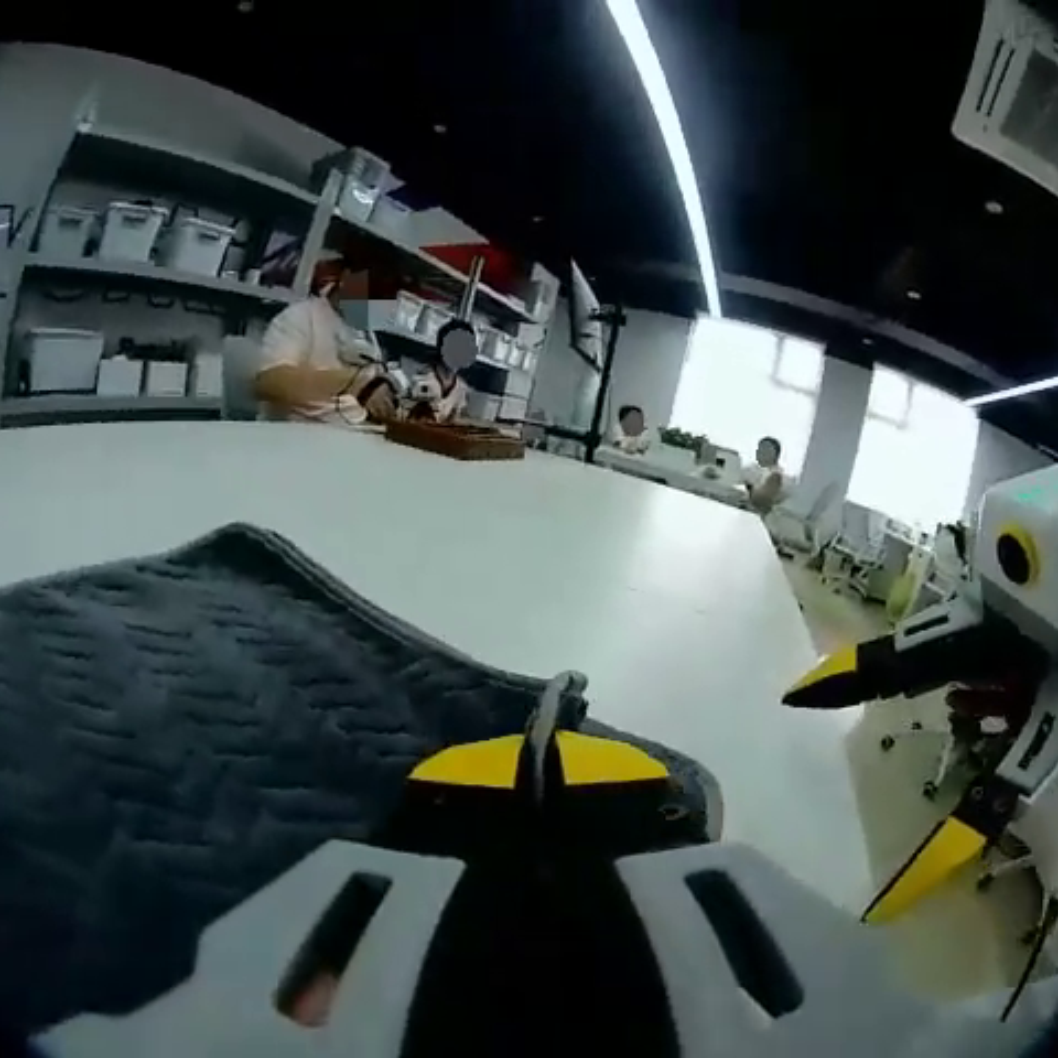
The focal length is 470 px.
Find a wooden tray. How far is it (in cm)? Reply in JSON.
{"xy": [463, 441], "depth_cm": 108.1}
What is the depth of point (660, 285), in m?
5.067
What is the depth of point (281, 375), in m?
1.202
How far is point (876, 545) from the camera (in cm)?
406.4
